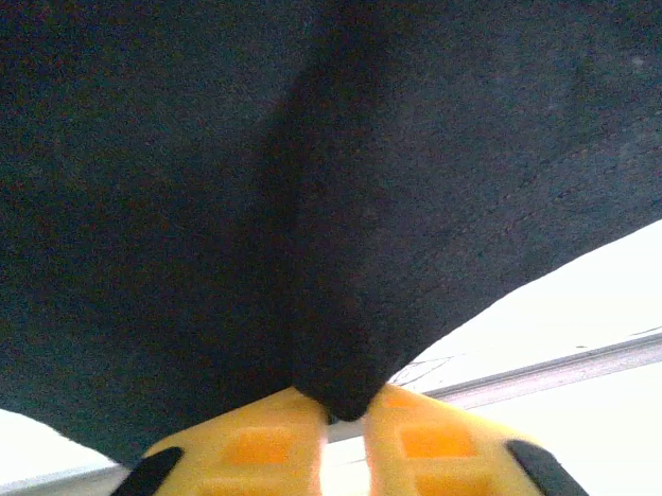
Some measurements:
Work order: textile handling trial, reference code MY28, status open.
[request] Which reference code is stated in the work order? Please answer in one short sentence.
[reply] The reference code stated in the work order is MY28.
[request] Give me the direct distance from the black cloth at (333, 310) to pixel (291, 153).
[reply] 35 mm
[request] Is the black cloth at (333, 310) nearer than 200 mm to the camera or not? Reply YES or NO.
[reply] YES
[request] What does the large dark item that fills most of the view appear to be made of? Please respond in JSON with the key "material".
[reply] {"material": "fabric"}
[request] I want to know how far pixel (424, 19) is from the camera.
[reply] 76 mm
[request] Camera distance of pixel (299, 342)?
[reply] 98 mm
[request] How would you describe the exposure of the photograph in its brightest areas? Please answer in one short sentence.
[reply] The brightest areas are overexposed, with much of their detail washed out.
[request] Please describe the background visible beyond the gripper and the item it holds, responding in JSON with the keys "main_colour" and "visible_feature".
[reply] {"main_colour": "white", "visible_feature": "a long, straight greyish strip"}
